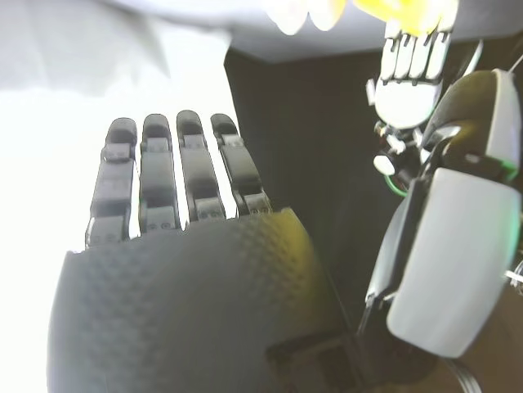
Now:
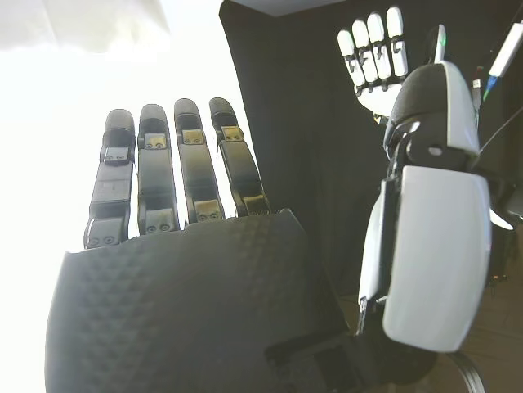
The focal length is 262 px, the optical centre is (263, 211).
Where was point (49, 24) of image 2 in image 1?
[43, 66]
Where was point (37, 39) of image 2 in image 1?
[29, 83]
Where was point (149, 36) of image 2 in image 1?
[149, 81]
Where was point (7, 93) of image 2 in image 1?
out of view
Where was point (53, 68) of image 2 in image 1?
[44, 114]
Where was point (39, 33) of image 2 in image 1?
[31, 76]
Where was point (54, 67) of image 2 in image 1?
[45, 113]
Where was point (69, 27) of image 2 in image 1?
[65, 70]
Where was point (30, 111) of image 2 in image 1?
[13, 162]
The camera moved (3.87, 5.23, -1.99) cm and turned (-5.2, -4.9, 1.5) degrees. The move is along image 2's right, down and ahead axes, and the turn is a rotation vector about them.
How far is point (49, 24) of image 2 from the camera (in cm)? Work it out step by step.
Match in image 1: (43, 66)
Lens distortion: too large to triangulate
Estimated depth ≈ 31.4 cm
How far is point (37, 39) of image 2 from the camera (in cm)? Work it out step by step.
Match in image 1: (29, 83)
Lens distortion: too large to triangulate
Estimated depth ≈ 30.7 cm
